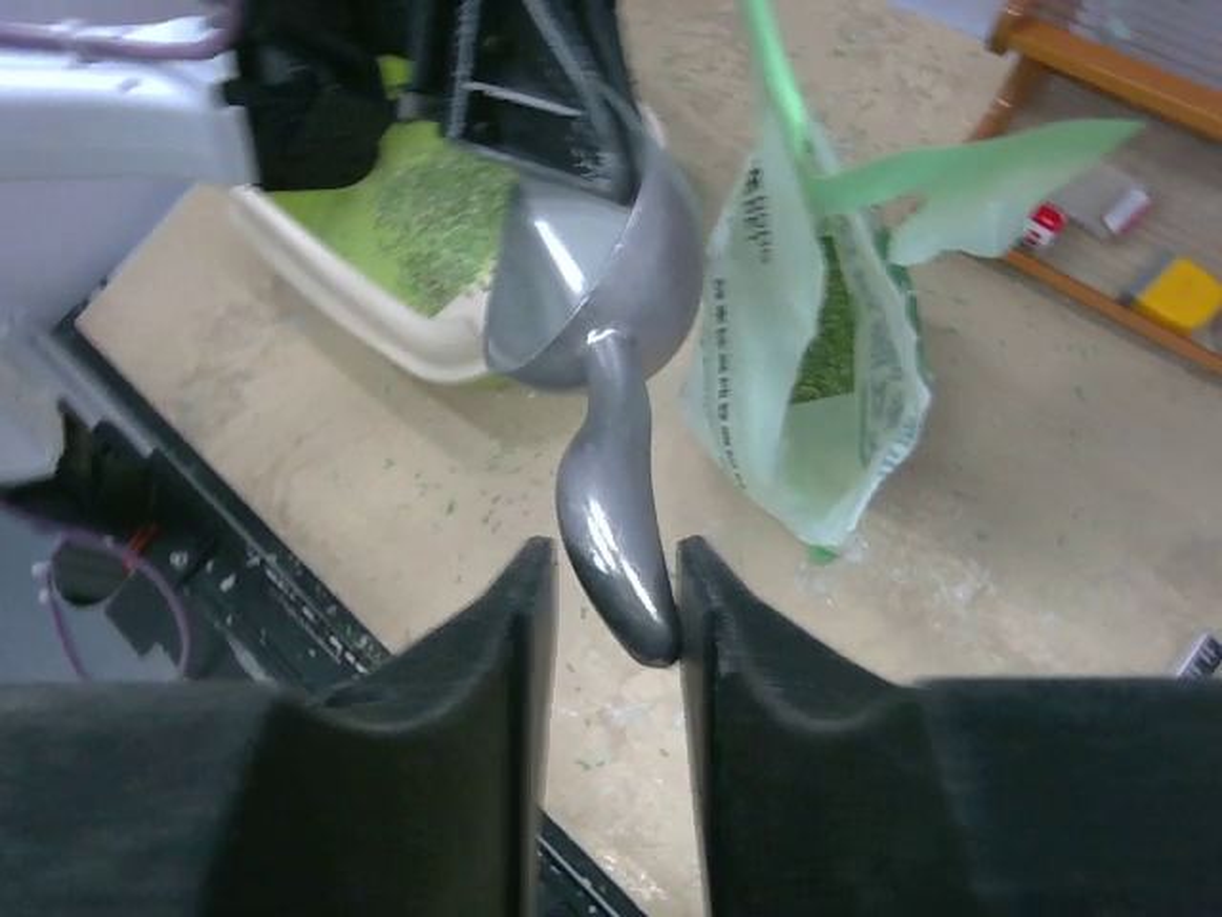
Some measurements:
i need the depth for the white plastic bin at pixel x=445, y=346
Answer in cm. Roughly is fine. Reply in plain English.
The white plastic bin at pixel x=445, y=346 has a depth from the camera of 55 cm.
